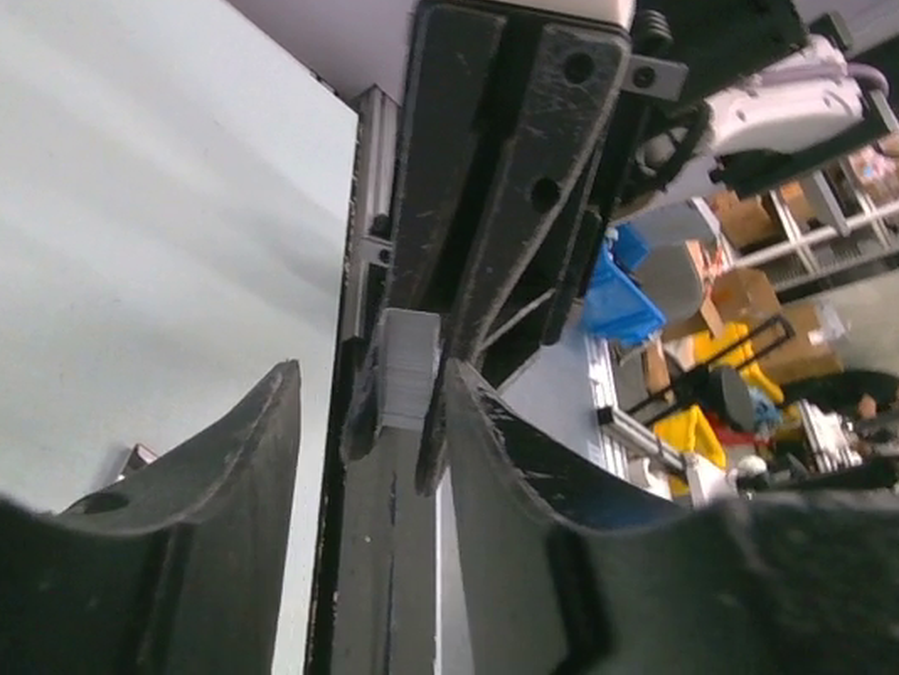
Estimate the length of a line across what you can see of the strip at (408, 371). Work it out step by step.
Real size ≈ 2.9 cm
Endpoints: (404, 429), (414, 311)
Apparent size = sqrt((414 - 404)^2 + (429 - 311)^2) = 118 px
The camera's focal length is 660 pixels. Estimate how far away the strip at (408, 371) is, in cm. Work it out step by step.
Distance from the camera = focal length * real size / apparent size = 660 * 2.9 / 118 = 16.2 cm
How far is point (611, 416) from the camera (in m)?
0.98
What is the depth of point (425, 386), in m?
0.17
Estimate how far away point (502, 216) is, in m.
0.17
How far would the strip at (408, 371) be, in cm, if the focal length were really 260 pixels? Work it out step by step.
Distance from the camera = focal length * real size / apparent size = 260 * 2.9 / 118 = 6.4 cm
